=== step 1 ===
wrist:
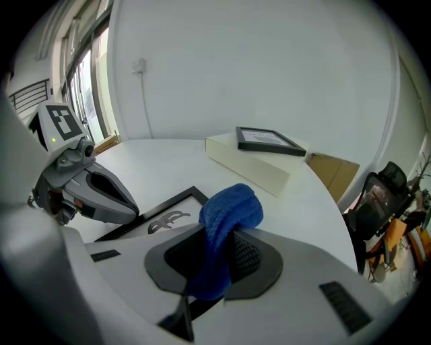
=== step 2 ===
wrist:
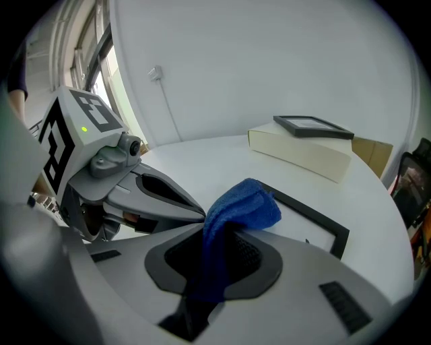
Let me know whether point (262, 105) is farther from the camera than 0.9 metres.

Nope.

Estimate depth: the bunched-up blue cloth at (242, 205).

~0.10 metres.

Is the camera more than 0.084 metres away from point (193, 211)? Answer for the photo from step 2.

Yep.

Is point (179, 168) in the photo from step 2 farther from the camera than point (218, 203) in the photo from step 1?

Yep.

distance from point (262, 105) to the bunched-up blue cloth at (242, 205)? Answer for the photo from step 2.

~0.51 metres.

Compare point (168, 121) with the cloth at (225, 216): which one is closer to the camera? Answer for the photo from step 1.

The cloth at (225, 216).

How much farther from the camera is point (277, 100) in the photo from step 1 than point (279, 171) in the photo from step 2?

0.20 metres.

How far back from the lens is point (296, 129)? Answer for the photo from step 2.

~0.15 metres.

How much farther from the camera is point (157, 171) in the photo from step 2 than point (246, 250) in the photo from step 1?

0.07 metres.

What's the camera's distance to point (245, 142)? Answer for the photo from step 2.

~0.36 metres.

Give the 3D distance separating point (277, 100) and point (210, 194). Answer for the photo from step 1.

~0.53 metres.

